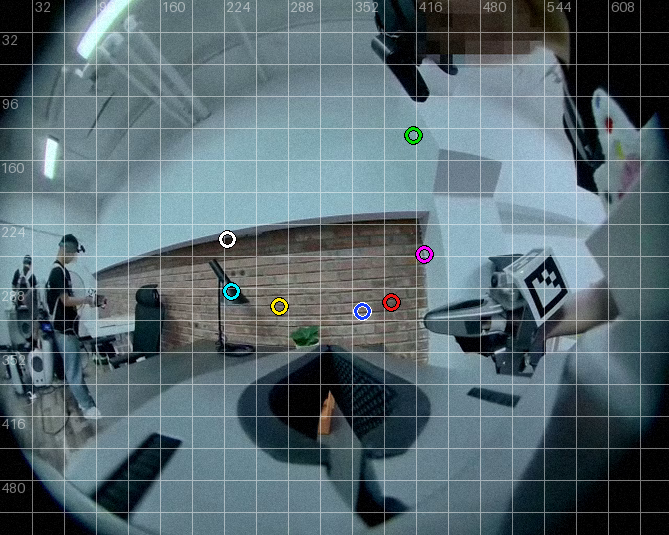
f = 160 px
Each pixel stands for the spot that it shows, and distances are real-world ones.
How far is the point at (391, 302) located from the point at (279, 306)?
Around 25 inches.
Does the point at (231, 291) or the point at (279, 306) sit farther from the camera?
The point at (279, 306) is further away.
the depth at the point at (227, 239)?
37 inches or so.
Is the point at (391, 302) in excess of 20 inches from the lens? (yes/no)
yes
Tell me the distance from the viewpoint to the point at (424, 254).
32 inches.
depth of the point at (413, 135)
I'd say 27 inches.
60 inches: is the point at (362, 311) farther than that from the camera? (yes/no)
no
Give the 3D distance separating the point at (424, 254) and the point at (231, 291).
roughly 43 inches
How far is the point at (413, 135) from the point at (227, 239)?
Roughly 52 inches.
